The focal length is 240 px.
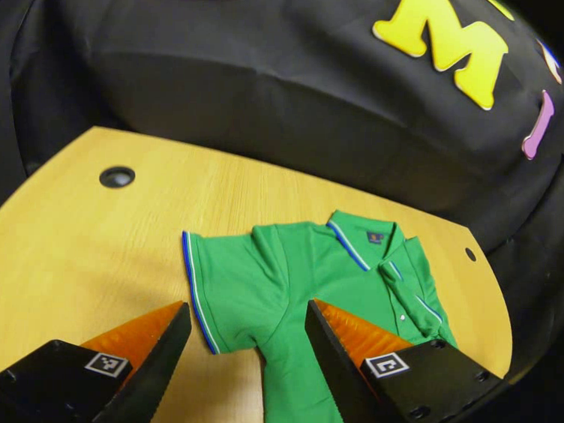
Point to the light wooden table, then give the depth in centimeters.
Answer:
[76, 251], 17.1 centimeters

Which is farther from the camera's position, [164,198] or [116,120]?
[116,120]

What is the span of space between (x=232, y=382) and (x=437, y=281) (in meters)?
0.383

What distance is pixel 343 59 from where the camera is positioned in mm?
314

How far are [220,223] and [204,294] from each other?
0.112 m

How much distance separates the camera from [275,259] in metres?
0.274

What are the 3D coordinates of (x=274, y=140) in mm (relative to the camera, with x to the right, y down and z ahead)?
(-11, -150, 430)

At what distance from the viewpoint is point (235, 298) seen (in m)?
0.217

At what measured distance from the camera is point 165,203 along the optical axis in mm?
278

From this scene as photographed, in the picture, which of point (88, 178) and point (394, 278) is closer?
point (88, 178)

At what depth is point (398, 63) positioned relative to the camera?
0.309m

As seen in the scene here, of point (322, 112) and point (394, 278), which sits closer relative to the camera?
point (394, 278)

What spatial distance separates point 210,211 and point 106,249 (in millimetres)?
145

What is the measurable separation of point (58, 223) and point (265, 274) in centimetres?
25.1

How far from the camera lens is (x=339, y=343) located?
0.316ft

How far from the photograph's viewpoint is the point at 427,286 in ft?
1.095

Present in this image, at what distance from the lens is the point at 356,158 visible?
46.4cm

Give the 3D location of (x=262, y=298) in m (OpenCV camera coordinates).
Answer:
(-0.019, 0.102, 0.233)
